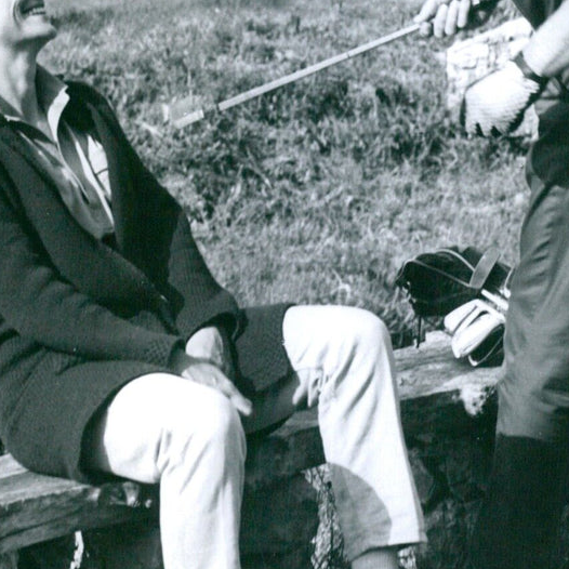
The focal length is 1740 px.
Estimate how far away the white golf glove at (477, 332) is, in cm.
397.7
